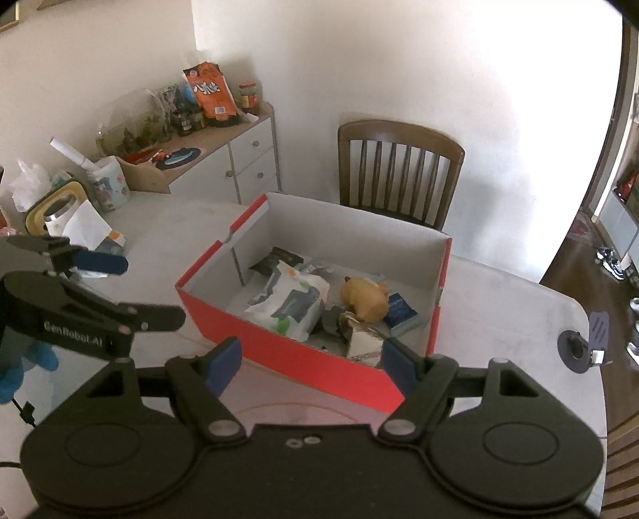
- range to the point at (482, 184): 88.5 cm
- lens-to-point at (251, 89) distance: 88.6 cm
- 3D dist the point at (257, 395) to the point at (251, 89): 98.3 cm
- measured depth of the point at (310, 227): 41.7 cm
